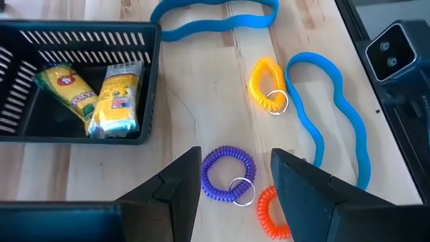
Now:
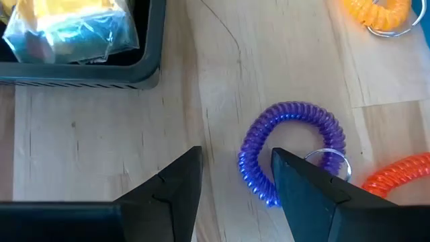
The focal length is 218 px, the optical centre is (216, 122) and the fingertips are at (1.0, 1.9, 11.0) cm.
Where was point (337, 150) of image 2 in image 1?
[247, 178]
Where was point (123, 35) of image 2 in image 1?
[133, 126]
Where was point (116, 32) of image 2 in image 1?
[130, 126]
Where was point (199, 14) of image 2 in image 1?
[174, 103]
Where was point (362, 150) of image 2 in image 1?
[261, 178]
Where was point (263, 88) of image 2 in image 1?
[207, 142]
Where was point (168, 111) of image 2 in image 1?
[154, 156]
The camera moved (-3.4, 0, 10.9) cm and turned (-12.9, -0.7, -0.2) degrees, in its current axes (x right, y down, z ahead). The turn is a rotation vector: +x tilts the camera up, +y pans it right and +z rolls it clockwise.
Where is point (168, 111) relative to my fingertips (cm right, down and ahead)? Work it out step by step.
In image 1: (154, 156)
Lens distortion: too large to triangulate
Depth: about 10.3 cm
Right of the camera = (x - centre x) * depth / focal length = (168 - 216) * 10.3 / 218 = -2.3 cm
Down from the camera = (y - centre y) * depth / focal length = (111 - 122) * 10.3 / 218 = -0.5 cm
From the fingertips = (right, down, depth) - fingertips = (-2.3, -0.5, 10.3) - (1.0, 1.9, 11.0) = (-3.3, -2.4, -0.7) cm
Between the fingers? no
